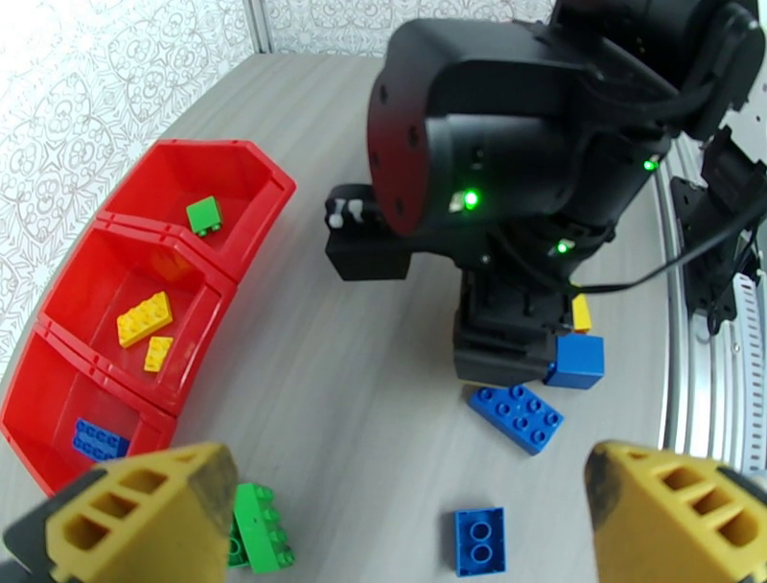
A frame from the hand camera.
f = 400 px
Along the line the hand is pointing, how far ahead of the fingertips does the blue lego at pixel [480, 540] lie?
2 inches
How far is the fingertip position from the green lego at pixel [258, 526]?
7 inches
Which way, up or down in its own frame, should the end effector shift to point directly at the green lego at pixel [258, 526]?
down
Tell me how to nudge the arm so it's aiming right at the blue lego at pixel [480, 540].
right by 2 inches / down by 6 inches
